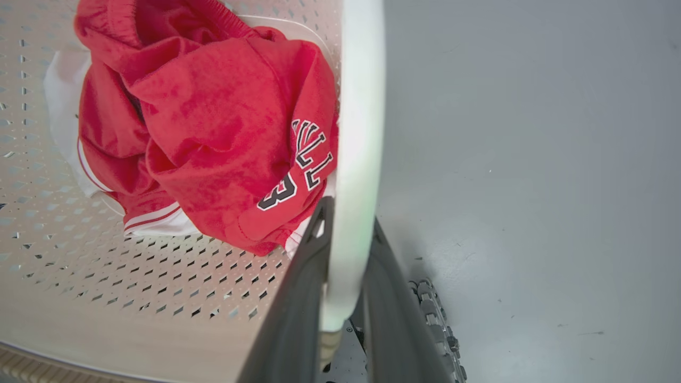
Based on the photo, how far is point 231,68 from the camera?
6.76 inches

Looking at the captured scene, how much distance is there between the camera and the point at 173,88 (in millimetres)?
165

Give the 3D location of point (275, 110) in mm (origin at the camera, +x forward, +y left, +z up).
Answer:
(177, 42, 52)

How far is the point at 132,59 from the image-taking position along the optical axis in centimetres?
16.7

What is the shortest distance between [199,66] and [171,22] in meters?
0.06

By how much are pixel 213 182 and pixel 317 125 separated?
0.266 feet

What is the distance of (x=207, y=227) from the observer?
0.19 metres

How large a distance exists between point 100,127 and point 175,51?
89mm

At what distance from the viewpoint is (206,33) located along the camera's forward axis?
0.670 ft

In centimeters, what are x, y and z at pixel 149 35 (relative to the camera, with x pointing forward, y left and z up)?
(17.8, 13.2, 10.7)

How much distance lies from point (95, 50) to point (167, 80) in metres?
0.06

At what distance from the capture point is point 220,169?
17.4 cm

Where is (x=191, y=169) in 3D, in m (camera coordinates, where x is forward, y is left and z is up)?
(0.174, 0.098, 0.012)

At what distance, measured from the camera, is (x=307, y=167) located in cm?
15.3

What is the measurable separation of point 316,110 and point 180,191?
110 mm

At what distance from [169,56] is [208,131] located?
0.204ft

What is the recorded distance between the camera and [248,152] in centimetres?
17.5

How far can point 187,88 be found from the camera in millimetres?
165
